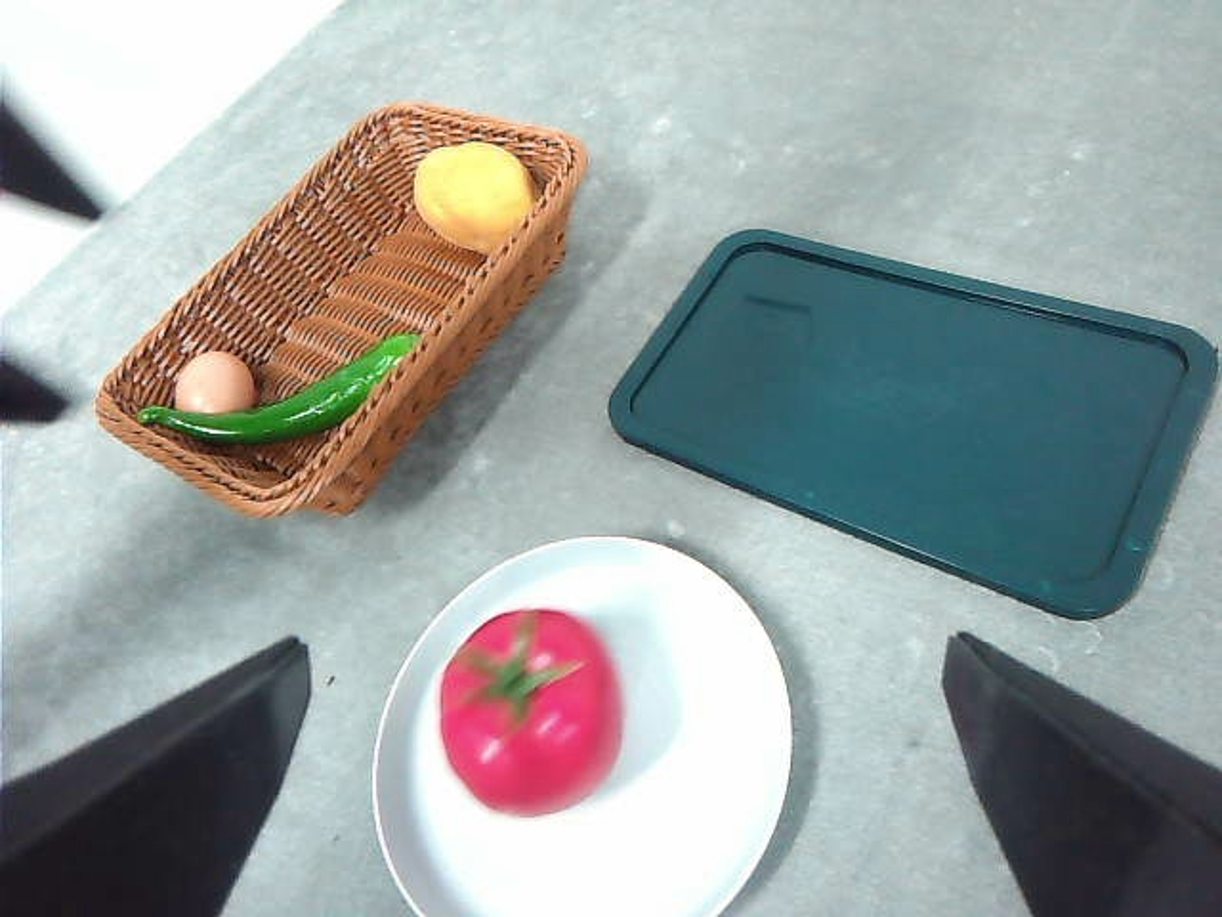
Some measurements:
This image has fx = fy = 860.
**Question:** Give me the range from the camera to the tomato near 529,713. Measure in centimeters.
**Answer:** 33.5cm.

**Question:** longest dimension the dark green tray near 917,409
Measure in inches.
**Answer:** 10.6in.

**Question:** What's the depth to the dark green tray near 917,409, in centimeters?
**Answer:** 43.1cm.

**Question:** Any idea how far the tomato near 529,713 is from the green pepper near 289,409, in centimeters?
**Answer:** 25.4cm.

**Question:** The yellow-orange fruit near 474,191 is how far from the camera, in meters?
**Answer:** 0.513m.

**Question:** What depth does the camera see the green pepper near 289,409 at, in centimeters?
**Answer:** 49.2cm.

